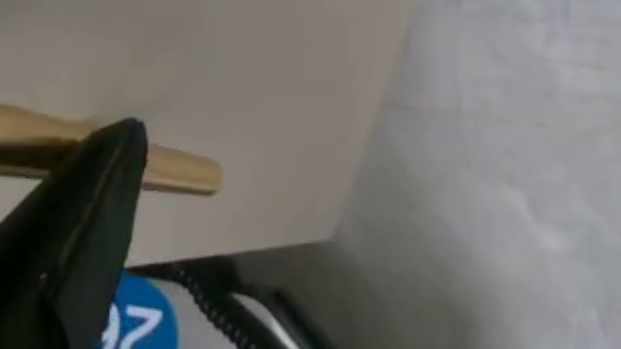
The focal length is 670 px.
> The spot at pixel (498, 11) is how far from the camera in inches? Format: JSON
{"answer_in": 28.7}
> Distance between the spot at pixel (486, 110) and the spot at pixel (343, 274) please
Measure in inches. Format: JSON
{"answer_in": 9.8}
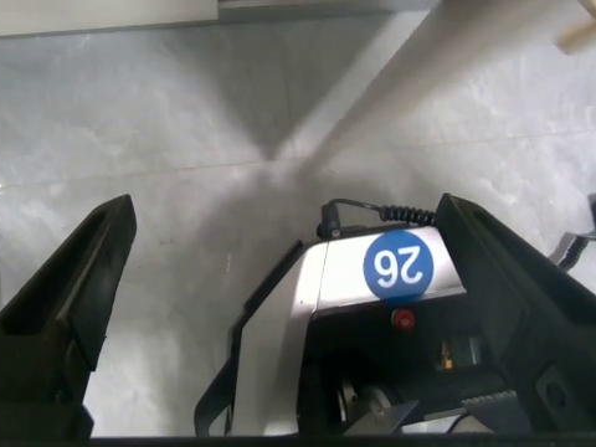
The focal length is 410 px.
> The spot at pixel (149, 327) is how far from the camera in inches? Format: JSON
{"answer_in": 28.1}
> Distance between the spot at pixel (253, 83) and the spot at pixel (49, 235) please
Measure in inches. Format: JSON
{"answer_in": 18.0}
